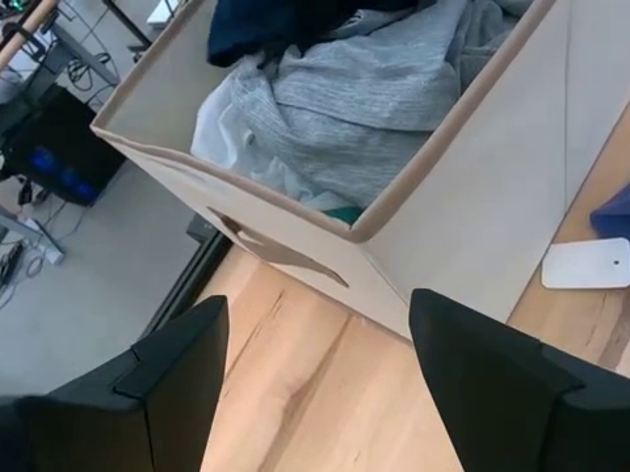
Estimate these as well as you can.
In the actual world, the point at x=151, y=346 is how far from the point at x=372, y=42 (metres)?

0.247

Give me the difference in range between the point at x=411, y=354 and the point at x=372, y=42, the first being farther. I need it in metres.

0.071

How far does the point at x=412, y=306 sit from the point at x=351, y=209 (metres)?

0.182

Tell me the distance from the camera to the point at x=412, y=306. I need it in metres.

0.108

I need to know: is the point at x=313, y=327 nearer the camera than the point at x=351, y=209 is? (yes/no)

no

